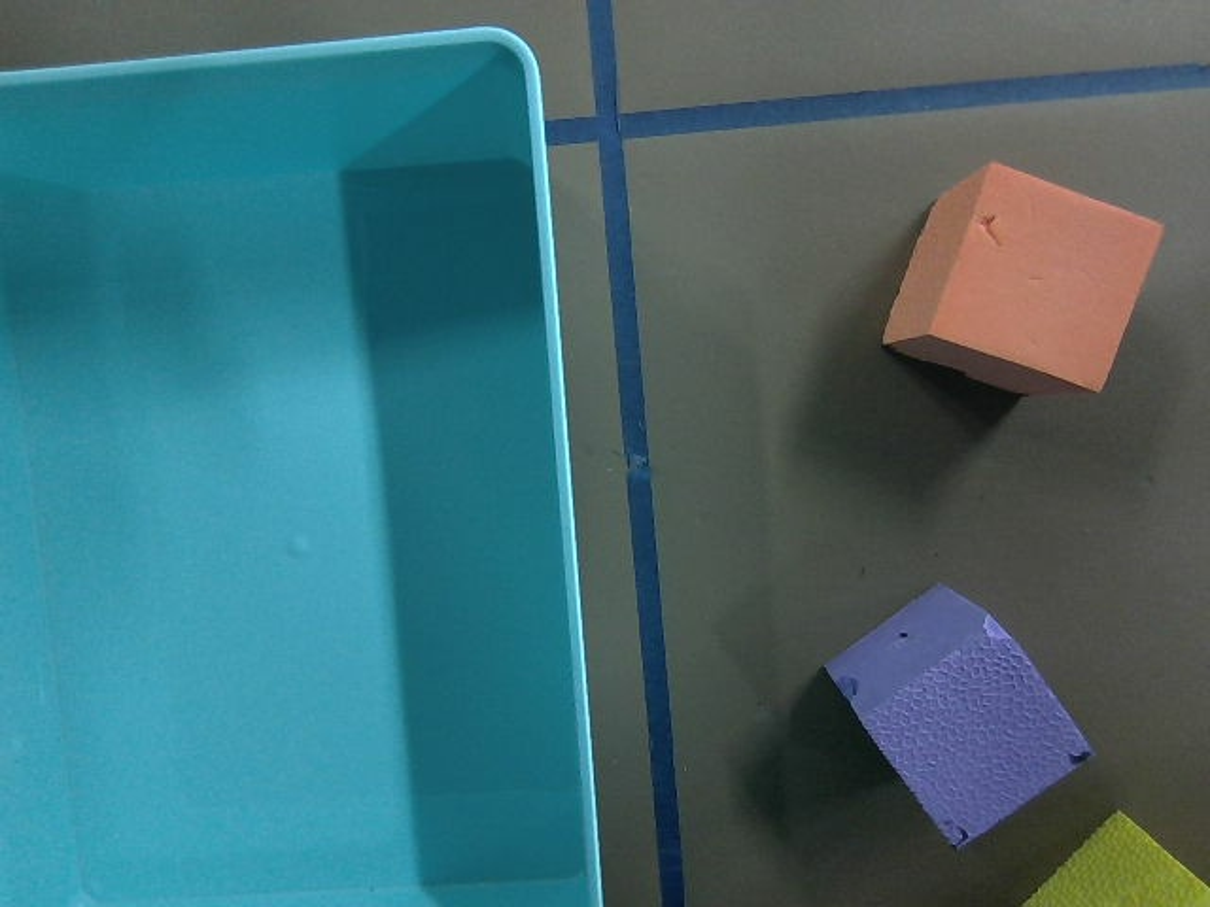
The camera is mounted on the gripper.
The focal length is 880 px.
Q1. Does the block near [1023, 282] surpass 200 millimetres in width?
A1. nope

Q2. For this image, determine the depth of the block near [1023, 282]. Use mm. Roughly is fine.
A2. It's about 297 millimetres away.

